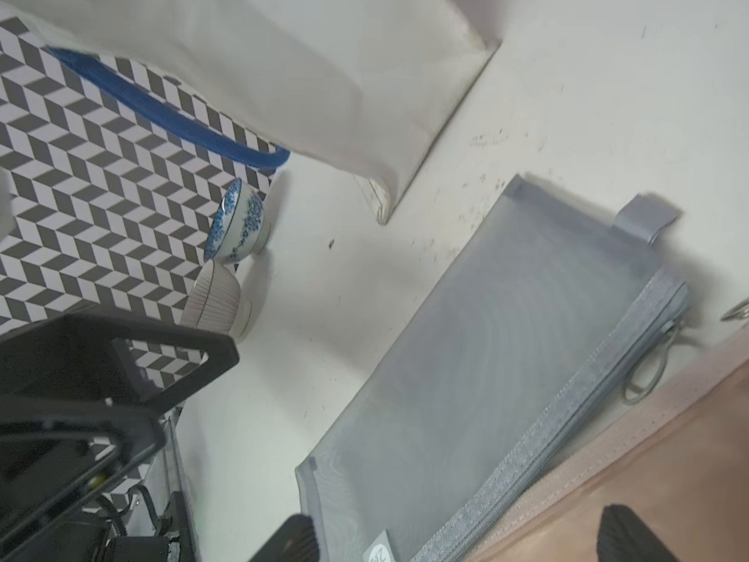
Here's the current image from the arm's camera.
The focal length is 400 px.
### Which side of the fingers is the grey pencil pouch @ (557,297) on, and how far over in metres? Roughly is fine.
Right 0.06 metres.

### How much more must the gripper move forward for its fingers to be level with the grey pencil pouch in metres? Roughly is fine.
Approximately 0.11 metres.

